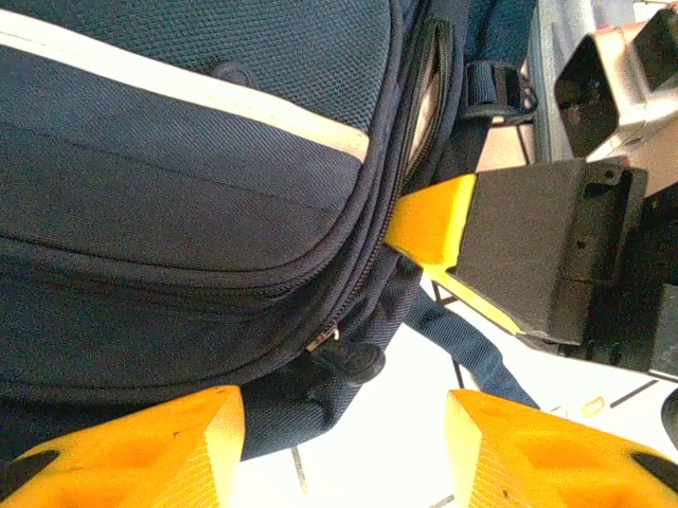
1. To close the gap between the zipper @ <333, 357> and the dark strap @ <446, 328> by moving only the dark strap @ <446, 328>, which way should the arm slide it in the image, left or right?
Left.
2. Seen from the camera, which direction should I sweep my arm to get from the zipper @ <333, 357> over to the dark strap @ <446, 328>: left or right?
Right.
